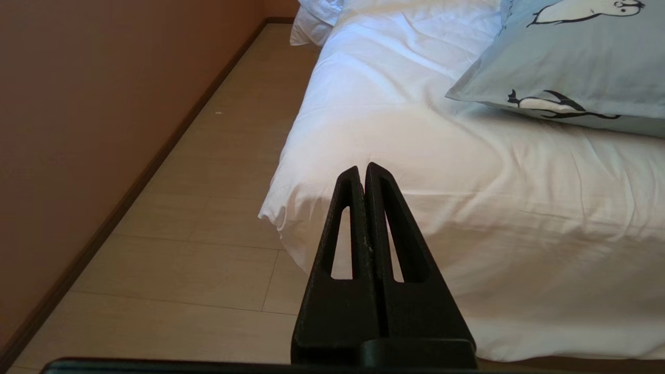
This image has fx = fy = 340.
Query: Range to the spot at pixel <209, 17>?
Result: 1.7 m.
Query: From the camera, how far is the spot at pixel <277, 98>?
Result: 1.6 m.
Query: Depth order question: does the spot at pixel <239, 130> come after the spot at pixel <211, 43> going away from the camera? Return a boolean.
Result: False
